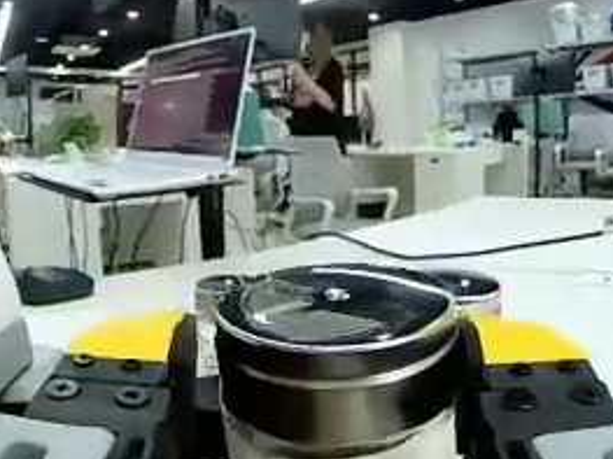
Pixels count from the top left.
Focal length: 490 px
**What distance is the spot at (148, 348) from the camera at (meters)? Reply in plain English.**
The depth is 0.092 m.

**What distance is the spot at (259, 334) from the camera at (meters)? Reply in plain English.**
The depth is 0.090 m.

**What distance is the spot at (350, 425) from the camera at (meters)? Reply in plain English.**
The depth is 0.093 m.

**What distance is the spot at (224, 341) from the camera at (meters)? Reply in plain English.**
The depth is 0.096 m.

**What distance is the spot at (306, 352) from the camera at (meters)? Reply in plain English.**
The depth is 0.086 m.

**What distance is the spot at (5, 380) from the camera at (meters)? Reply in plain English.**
The depth is 0.138 m.

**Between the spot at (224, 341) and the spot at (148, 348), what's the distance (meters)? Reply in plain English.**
Straight line: 0.015 m.

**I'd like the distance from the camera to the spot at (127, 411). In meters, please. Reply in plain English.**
0.072 m from the camera.

